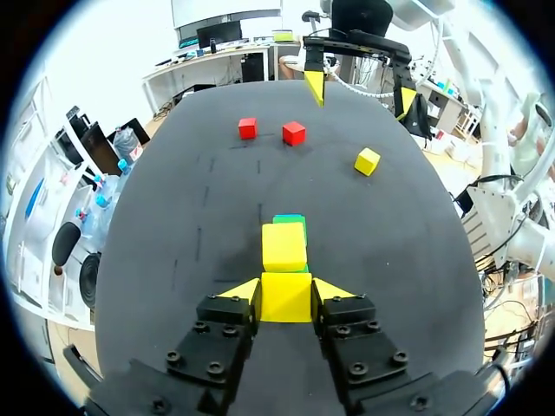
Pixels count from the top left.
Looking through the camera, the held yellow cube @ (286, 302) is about 10.7 cm away.
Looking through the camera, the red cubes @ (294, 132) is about 29.4 cm away.
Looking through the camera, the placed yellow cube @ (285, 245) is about 12.6 cm away.
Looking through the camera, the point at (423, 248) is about 21.4 cm away.
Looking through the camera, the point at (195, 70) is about 203.5 cm away.
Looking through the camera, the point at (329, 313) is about 6.8 cm away.
